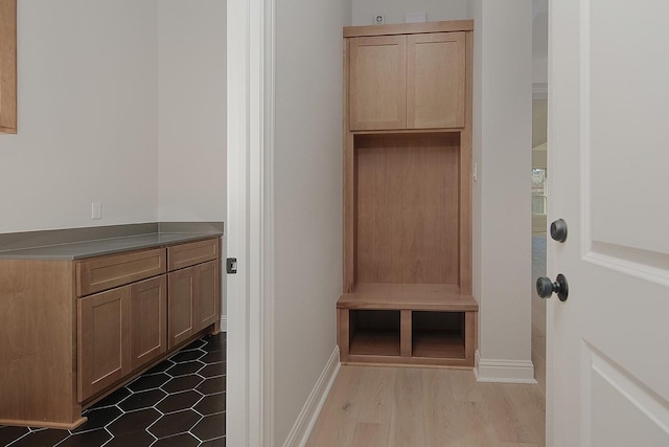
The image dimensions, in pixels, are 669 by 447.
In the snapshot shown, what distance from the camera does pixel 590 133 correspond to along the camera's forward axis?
0.94 meters

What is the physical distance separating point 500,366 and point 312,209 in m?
1.59

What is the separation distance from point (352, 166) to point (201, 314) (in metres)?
1.67

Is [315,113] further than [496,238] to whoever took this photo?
No

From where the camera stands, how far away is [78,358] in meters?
2.23

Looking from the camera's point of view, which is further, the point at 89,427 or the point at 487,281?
the point at 487,281

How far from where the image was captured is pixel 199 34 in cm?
379

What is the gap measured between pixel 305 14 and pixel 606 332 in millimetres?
1826

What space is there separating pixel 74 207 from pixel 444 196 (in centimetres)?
270

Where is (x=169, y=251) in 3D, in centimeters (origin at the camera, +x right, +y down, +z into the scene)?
(-114, 20, 307)

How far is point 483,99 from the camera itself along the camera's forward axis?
2725 millimetres

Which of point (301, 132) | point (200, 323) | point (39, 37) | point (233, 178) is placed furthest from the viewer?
point (200, 323)

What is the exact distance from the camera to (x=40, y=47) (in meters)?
2.64

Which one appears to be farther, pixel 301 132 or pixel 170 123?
pixel 170 123

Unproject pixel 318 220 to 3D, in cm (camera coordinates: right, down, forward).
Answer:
(-9, -2, 239)

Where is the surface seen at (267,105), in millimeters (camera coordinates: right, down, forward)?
(-230, -403, 1512)

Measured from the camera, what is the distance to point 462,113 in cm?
315

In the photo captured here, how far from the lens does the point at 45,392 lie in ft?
7.30

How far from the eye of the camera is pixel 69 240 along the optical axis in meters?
2.85

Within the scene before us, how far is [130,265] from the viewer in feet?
8.64

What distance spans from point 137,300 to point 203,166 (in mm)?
1480

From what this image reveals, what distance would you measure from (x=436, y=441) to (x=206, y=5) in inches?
145

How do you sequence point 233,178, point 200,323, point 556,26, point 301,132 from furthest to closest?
point 200,323
point 301,132
point 233,178
point 556,26
